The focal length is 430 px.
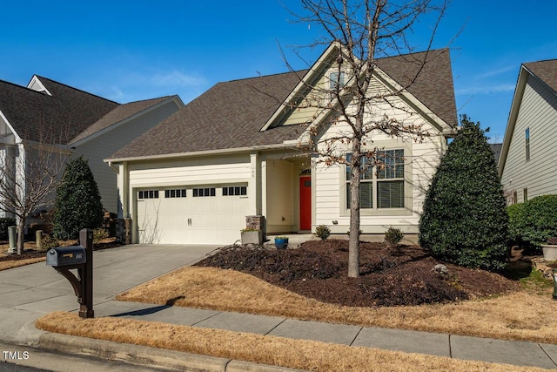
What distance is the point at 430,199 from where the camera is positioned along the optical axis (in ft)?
34.6

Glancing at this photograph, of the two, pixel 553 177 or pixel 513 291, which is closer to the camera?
pixel 513 291

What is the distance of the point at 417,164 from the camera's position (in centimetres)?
1261

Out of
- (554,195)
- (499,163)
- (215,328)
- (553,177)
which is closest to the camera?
(215,328)

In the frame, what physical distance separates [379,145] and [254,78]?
1017cm

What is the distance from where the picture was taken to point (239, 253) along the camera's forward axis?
10875 mm

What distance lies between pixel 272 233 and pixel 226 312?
7.56 metres

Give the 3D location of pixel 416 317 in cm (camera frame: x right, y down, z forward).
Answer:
(222, 211, 698)

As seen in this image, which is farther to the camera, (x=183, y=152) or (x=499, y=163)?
(x=499, y=163)

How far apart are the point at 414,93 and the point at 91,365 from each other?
1236 centimetres

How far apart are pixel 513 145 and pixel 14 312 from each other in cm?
2160

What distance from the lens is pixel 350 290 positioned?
8.10 meters

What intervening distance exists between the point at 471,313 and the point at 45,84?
82.9 feet

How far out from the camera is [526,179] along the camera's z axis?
19.1 metres

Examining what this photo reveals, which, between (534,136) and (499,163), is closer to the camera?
(534,136)

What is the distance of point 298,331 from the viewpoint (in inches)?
256

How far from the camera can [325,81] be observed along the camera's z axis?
14320 mm

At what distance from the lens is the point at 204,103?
20.7 metres

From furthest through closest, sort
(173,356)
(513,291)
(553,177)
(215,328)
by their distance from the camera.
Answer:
(553,177)
(513,291)
(215,328)
(173,356)

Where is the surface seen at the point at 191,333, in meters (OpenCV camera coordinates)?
(-1.25, 2.11, 6.23)

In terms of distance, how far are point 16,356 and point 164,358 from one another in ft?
6.87

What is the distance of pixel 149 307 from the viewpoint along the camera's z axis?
810 cm

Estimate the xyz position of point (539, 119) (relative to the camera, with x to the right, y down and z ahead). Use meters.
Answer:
(10.19, -2.58, 16.98)
